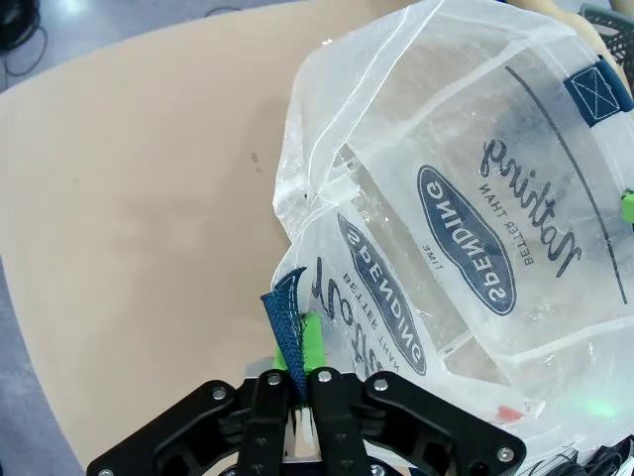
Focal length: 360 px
Please compare the navy handle near (288, 332) and the surface at (13, 229) and say which is nearer to the camera. Answer: The navy handle near (288, 332).
Could you estimate how far the surface at (554, 187) is from the camera in inches? Answer: 9.0 inches.
Depth reading at the surface at (137, 91) in inches? Answer: 12.6 inches.
What's the depth of the surface at (382, 411) in this frame in inches? Answer: 3.8 inches.
what is distance of the surface at (383, 219) to the camera
Report lengths in inches. Answer: 11.8 inches.
what is distance of the surface at (191, 96) to the camera
Report lengths in inches. Answer: 13.0 inches.
For this image, determine the depth of the surface at (59, 403). Report lengths in inches. Answer: 12.4 inches.
